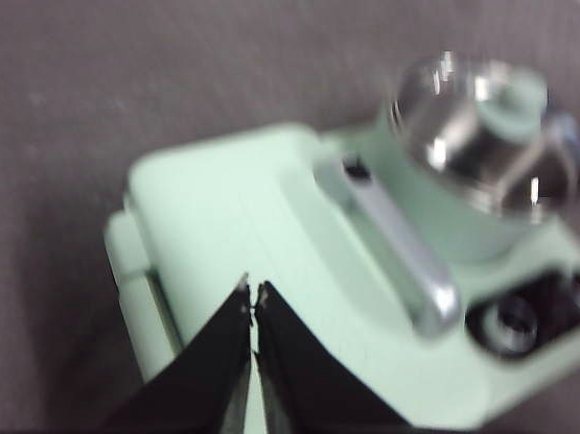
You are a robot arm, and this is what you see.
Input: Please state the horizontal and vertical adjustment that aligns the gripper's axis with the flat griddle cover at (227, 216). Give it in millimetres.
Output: You'd move 20 mm to the left and 67 mm down.
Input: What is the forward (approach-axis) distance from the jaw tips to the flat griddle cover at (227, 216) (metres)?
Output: 0.199 m along the approach axis.
